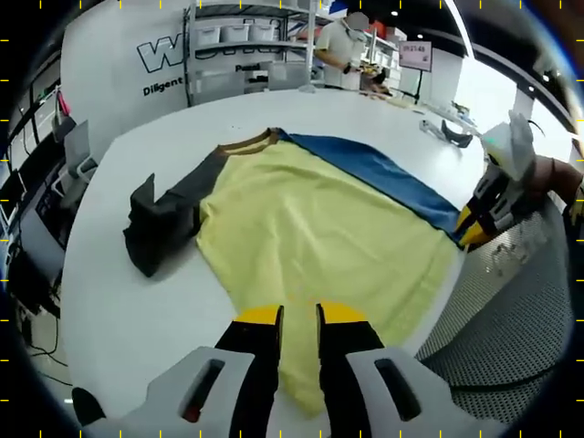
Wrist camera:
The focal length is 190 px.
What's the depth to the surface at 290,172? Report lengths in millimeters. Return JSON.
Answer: {"answer_mm": 298}
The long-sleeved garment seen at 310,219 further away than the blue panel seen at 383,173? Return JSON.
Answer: {"answer": false}
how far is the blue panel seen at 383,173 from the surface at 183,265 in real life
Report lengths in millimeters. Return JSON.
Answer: {"answer_mm": 339}
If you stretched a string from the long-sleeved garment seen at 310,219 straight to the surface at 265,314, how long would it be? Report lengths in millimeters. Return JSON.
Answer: {"answer_mm": 152}
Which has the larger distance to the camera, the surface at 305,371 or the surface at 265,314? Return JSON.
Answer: {"answer": "surface at 305,371"}
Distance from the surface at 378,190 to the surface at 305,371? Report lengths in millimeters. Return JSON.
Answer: {"answer_mm": 265}
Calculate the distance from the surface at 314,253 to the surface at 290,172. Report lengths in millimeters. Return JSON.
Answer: {"answer_mm": 150}
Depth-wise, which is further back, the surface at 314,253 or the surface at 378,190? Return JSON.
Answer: {"answer": "surface at 378,190"}
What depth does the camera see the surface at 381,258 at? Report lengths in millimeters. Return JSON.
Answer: {"answer_mm": 196}
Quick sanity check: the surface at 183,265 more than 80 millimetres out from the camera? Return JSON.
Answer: {"answer": true}
